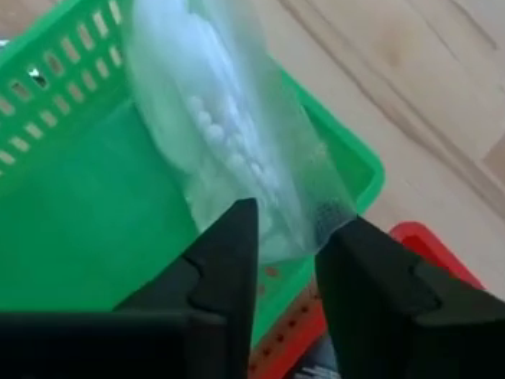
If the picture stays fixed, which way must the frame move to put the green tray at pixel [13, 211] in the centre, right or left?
left
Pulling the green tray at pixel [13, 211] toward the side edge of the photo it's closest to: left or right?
left
